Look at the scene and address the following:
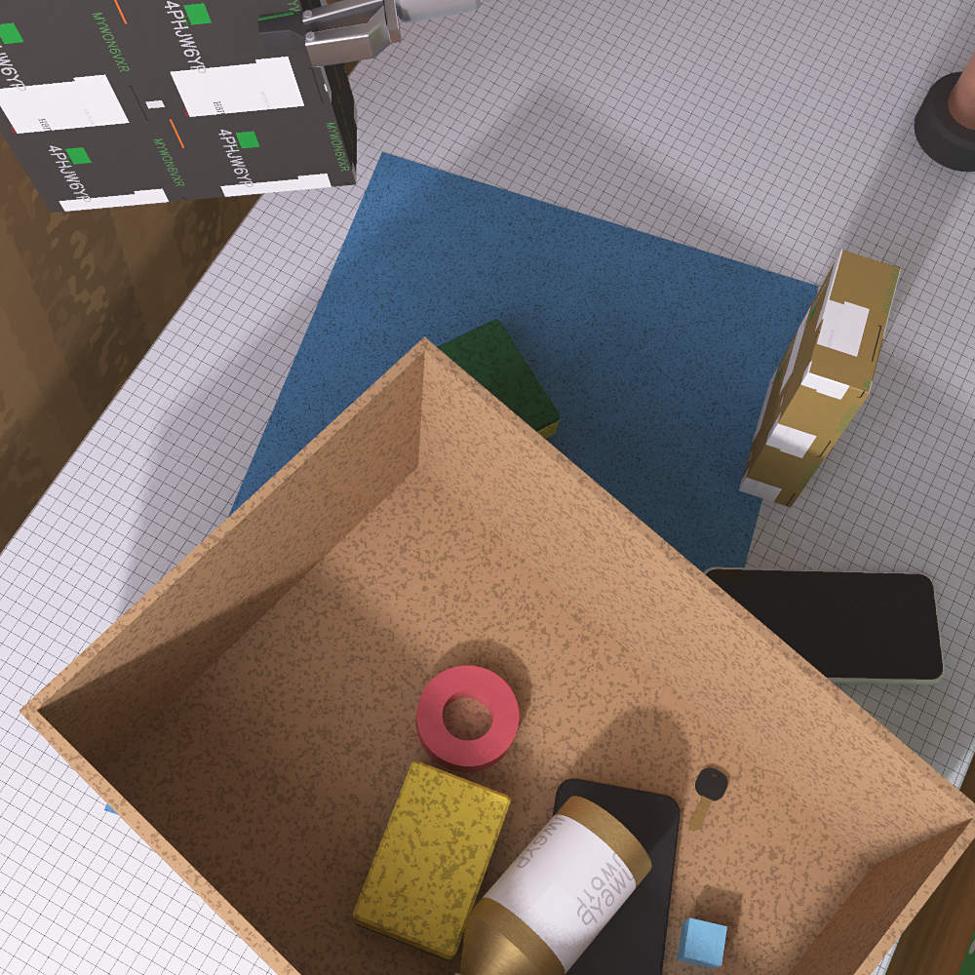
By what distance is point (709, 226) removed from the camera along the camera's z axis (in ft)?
3.55

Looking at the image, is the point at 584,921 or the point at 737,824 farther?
the point at 737,824

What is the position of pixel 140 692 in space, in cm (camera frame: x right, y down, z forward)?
(-20.2, 12.0, 85.3)

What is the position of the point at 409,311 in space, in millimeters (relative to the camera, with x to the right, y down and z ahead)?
(-56, -125, 1038)

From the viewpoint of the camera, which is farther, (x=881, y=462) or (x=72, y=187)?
(x=881, y=462)

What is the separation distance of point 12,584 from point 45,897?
0.656ft

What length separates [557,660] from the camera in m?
0.94

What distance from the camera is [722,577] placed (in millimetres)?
967

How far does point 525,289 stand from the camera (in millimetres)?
1051

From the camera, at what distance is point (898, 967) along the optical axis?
1.48m

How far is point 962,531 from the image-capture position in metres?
1.00

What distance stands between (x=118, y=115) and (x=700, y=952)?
1.935 ft

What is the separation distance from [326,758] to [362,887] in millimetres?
82

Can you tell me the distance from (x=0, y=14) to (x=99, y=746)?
41.2cm

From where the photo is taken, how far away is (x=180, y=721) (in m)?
0.91

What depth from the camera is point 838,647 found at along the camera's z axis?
954 millimetres

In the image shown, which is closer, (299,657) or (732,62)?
(299,657)
